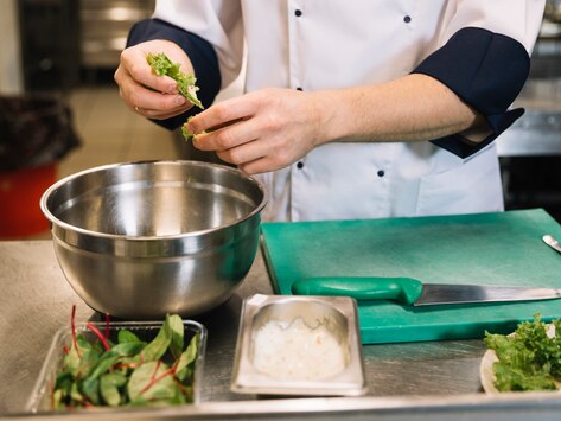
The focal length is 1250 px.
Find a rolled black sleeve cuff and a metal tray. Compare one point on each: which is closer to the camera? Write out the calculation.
Rolled black sleeve cuff: pixel (480, 80), depth ≈ 140.3 cm
Metal tray: pixel (313, 320), depth ≈ 118.3 cm
Comparison: 118.3 < 140.3
Closer to the camera: metal tray
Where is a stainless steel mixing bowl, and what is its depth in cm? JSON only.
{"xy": [154, 236], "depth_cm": 120.4}
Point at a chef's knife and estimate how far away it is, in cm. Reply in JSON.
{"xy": [419, 291], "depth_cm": 129.1}
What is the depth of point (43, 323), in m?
1.297
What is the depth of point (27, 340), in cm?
126.1
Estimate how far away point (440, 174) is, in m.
1.589
